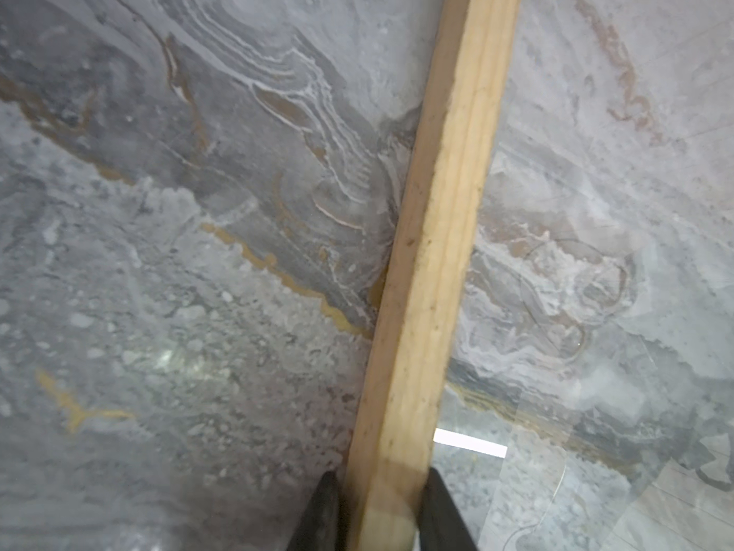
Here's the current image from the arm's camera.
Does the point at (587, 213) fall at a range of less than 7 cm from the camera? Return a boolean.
False

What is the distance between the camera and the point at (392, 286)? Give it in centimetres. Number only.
9.5

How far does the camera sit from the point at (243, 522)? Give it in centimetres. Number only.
9.1

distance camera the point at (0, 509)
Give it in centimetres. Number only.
7.9

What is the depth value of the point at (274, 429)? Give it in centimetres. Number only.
9.4

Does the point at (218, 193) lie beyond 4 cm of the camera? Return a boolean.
True

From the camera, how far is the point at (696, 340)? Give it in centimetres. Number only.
13.6

